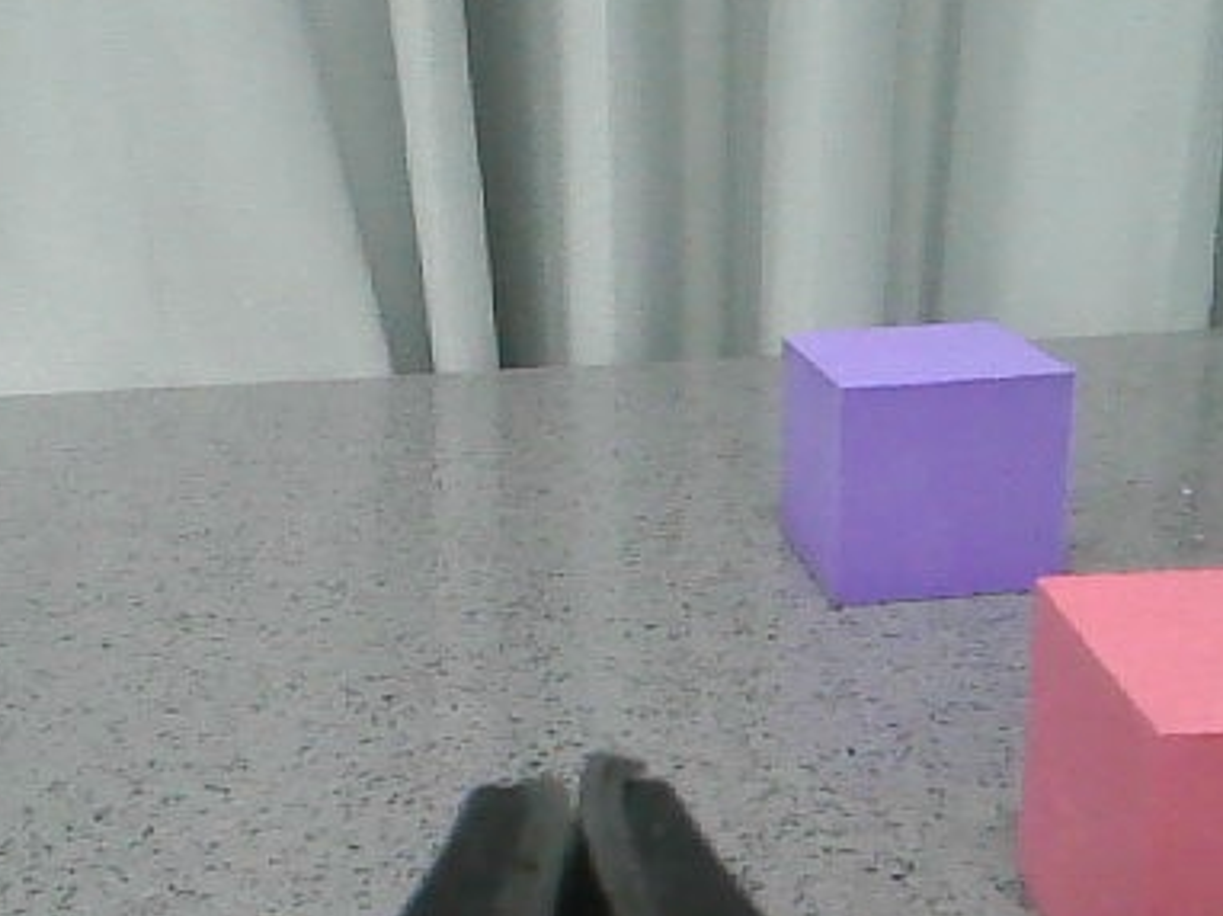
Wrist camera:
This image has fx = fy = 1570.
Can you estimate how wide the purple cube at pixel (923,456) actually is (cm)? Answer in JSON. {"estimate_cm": 8}
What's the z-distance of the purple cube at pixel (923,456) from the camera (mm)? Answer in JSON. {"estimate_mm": 400}
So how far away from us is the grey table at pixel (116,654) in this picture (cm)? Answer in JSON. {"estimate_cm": 40}
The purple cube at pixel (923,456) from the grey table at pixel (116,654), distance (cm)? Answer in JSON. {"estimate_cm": 21}
